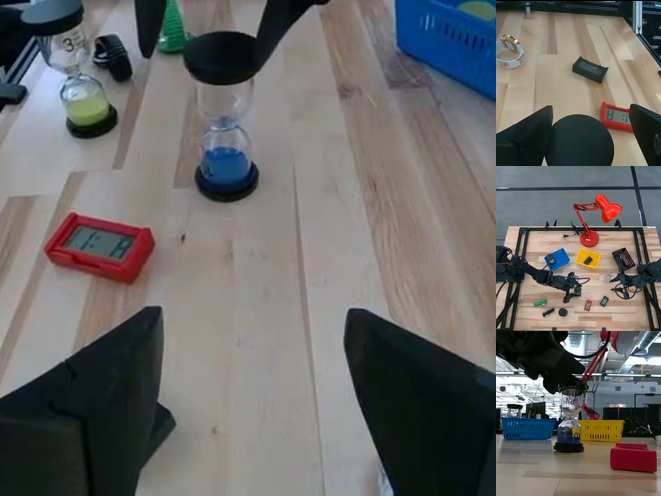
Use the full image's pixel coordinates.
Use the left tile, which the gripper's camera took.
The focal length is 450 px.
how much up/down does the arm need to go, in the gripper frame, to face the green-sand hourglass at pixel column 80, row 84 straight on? 5.5 cm up
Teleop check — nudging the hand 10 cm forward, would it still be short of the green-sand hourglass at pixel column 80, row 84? Yes
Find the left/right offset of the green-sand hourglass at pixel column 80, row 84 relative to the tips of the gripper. 12.0 cm left
